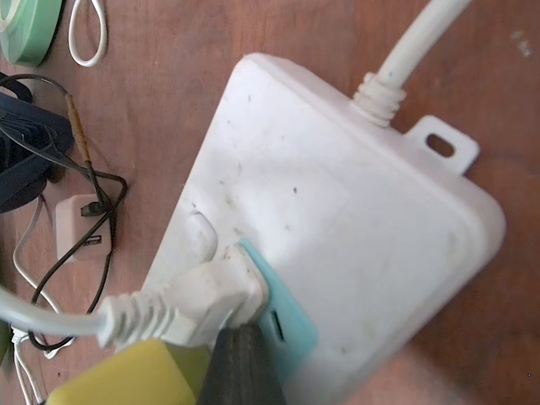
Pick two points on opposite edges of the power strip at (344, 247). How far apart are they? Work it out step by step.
Physical span: about 7.4 cm
Edge pixels: (211, 122), (425, 323)
Span in pixels = sqrt((425 - 211)^2 + (323 - 122)^2) = 294 px
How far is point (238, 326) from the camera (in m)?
0.093
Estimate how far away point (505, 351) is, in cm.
8.1
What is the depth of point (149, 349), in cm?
9.1
